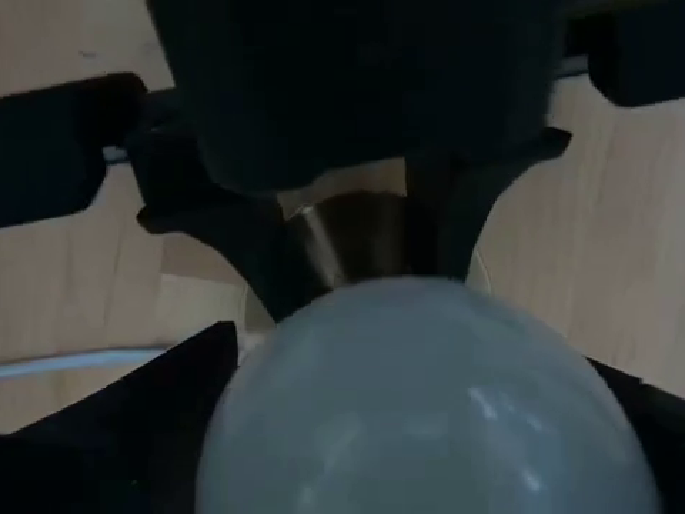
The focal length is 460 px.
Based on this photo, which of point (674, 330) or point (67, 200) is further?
point (674, 330)

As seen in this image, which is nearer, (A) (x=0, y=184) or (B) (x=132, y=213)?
(A) (x=0, y=184)

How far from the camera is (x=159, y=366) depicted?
79mm

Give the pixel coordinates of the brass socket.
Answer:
[354,243]

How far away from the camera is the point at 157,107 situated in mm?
128

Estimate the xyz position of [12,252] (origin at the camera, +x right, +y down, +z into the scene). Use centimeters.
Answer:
(-14.3, -0.2, 19.2)

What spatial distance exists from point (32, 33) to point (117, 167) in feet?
0.209

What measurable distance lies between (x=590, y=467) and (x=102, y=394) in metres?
0.070

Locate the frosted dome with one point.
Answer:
[418, 407]

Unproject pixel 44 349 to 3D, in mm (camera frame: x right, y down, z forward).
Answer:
(-131, 41, 196)

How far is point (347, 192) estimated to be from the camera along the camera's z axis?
189 millimetres

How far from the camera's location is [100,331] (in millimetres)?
196

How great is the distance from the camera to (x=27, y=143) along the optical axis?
0.107 metres

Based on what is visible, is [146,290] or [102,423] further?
[146,290]

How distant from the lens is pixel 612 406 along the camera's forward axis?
2.80 inches

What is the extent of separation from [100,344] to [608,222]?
22.1 centimetres

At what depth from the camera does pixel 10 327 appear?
7.67 inches

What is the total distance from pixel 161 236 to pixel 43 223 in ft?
0.170

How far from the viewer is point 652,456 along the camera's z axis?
0.068 meters
